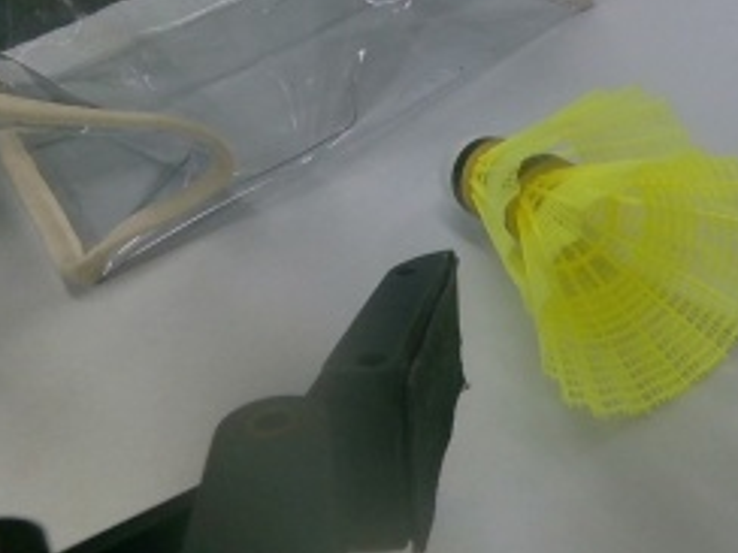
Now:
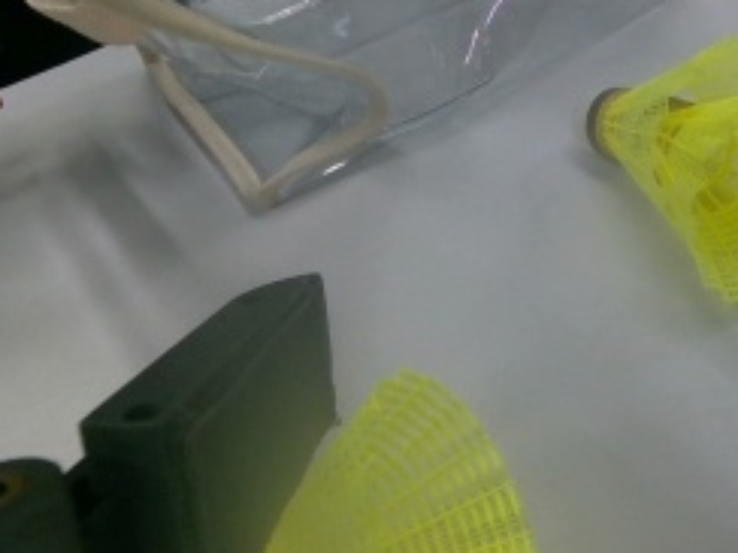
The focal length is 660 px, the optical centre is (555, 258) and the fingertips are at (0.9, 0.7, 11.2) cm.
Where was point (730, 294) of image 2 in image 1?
[605, 404]
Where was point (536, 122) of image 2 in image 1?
[410, 170]
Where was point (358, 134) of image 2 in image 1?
[199, 193]
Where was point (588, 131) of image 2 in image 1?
[455, 189]
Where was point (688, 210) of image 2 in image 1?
[557, 291]
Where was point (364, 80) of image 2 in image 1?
[199, 133]
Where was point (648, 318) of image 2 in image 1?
[514, 431]
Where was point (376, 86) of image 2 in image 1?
[215, 138]
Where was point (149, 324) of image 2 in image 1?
out of view
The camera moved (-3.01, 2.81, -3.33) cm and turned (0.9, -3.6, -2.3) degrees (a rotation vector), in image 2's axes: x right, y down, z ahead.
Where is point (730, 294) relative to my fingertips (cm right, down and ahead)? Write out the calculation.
Match in image 1: (605, 404)
Lens distortion: small
Without the rotation = (605, 404) rotated by (-0.9, 3.6, 2.3) degrees = (641, 419)
Shift in y = 419 - 294 = 125 px
Pixels from centre = 419 - 258 = 161 px
Depth = (focal length × move down - pixels from centre × move ahead) / shift = (660 × 2.81 - 161 × (-3.33)) / 125 = (1854.6 - (-536.13)) / 125 = 2390.73 / 125 = 19.1 cm
Right of the camera = (x - centre x) × depth / focal length = (730 - 555) × 19.1 / 660 = 5.1 cm
Down from the camera = (y - centre y) × depth / focal length = (294 - 258) × 19.1 / 660 = 1.0 cm
From the fingertips = (right, down, depth) - fingertips = (5.1, 1.0, 19.1) - (0.9, 0.7, 11.2) = (4.2, 0.3, 7.9) cm
Between the fingers? no
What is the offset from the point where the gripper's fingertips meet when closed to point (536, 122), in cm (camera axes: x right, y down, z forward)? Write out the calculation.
Match in image 1: (410, 170)
Lens distortion: small
Without the rotation = (410, 170) rotated by (-0.9, 3.6, 2.3) degrees = (457, 177)
Shift in x = 457 - 536 = -79 px
Pixels from centre = 457 - 555 = -98 px
Depth = (focal length × move right - pixels from centre × move ahead) / shift = (660 × (-3.01) - (-98) × (-3.33)) / (-79) = (-1986.6 - 326.34) / (-79) = -2312.94 / (-79) = 29.3 cm
Right of the camera = (x - centre x) × depth / focal length = (536 - 555) × 29.3 / 660 = -0.8 cm
Down from the camera = (y - centre y) × depth / focal length = (122 - 258) × 29.3 / 660 = -6.0 cm
From the fingertips = (right, down, depth) - fingertips = (-0.8, -6.0, 29.3) - (0.9, 0.7, 11.2) = (-1.7, -6.7, 18.1) cm
Between the fingers? no
